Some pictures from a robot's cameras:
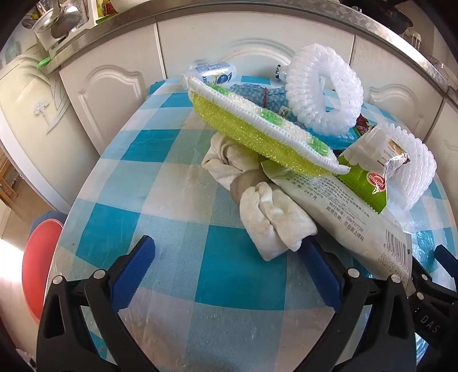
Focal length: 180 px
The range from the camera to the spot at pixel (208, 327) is 8.1 centimetres.
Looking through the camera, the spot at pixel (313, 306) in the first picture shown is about 8.5 centimetres away.
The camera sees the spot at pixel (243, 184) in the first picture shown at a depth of 10.5 centimetres.
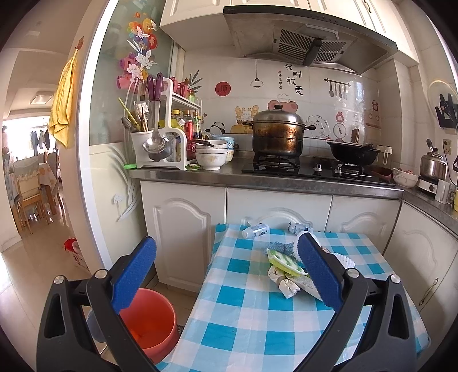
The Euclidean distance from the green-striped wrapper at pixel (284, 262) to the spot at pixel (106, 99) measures 84.7 centimetres.
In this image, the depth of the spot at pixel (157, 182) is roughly 71.5 centimetres.
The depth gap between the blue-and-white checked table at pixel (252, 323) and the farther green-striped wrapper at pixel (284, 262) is 8.6 centimetres.
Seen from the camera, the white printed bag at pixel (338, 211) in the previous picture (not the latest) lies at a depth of 8.5 centimetres.
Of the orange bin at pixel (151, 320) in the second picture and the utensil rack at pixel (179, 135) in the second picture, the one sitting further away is the utensil rack.
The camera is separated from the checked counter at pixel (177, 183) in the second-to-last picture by 14.6 centimetres.
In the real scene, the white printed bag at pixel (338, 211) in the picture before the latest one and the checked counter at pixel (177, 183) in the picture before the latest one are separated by 12.3 centimetres, point to point.
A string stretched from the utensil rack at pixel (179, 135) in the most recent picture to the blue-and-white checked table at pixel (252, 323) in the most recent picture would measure 65.4 centimetres.
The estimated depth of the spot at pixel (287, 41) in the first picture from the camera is 23.9 centimetres.
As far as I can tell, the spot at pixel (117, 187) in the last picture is 69.9 centimetres from the camera.
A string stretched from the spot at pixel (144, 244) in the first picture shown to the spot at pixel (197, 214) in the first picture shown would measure 4.7 centimetres.
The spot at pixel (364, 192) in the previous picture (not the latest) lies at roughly 10.1 centimetres from the camera.
